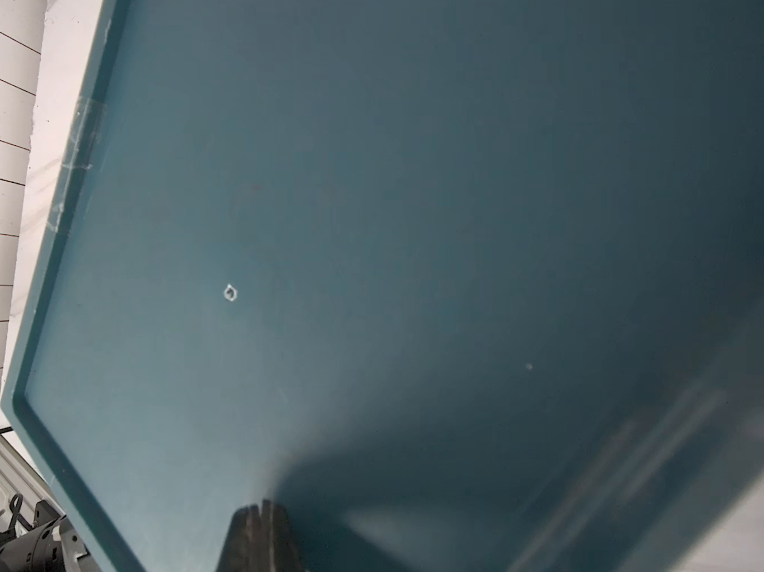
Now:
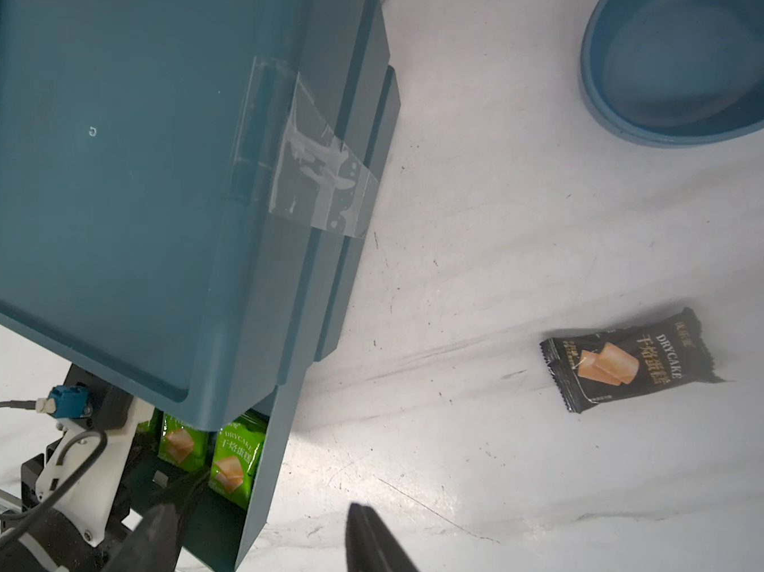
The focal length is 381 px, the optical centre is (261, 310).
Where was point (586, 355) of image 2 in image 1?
out of view
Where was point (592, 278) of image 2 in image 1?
out of view
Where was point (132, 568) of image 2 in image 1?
on the gripper
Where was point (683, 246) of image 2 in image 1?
out of view
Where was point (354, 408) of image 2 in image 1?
hidden
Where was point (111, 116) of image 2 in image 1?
moved
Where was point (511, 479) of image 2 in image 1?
out of view
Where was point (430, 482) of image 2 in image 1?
out of view
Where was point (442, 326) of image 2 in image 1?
hidden
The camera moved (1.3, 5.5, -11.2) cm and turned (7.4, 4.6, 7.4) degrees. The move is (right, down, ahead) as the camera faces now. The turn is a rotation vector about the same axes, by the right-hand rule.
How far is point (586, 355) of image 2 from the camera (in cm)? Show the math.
In image 1: out of view, so can't triangulate
Estimated depth ≈ 28.8 cm
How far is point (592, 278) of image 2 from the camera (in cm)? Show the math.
In image 1: out of view, so can't triangulate
Estimated depth ≈ 30.2 cm
